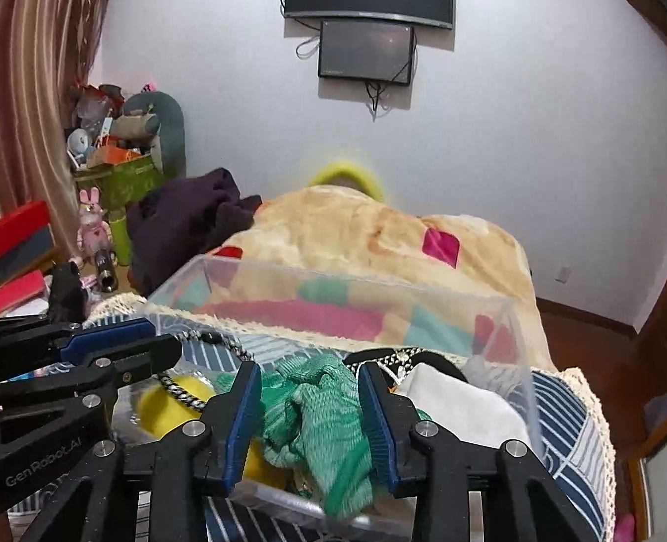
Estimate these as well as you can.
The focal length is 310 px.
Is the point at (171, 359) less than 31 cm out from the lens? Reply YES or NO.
YES
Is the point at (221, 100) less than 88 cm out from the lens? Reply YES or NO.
NO
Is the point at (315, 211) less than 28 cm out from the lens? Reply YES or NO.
NO
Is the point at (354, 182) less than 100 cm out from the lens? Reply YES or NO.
NO
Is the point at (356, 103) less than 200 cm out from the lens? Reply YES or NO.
YES
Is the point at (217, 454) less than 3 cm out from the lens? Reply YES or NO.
NO
